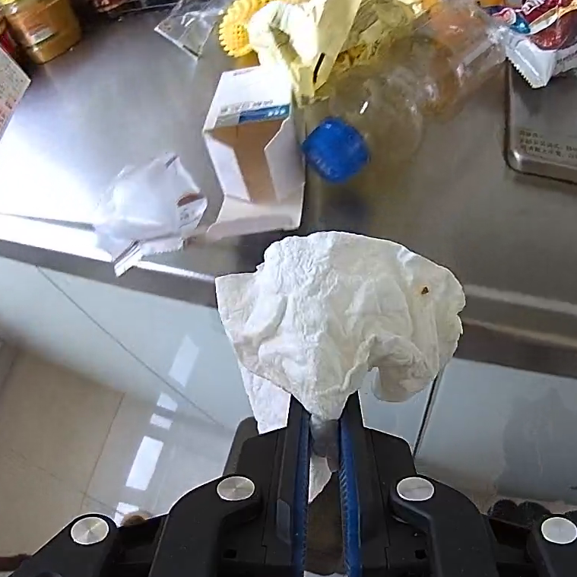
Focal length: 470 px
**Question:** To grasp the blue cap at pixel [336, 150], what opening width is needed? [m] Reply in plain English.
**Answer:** Side to side, the width of the blue cap at pixel [336, 150] is about 0.031 metres.

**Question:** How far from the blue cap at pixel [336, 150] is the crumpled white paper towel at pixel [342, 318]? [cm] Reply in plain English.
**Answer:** As the crow flies, the crumpled white paper towel at pixel [342, 318] to the blue cap at pixel [336, 150] is 12.7 centimetres.

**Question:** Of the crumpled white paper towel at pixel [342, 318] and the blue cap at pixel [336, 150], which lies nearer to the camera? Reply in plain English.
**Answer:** In this photo, of the crumpled white paper towel at pixel [342, 318] and the blue cap at pixel [336, 150], the one closer to the camera is the crumpled white paper towel.

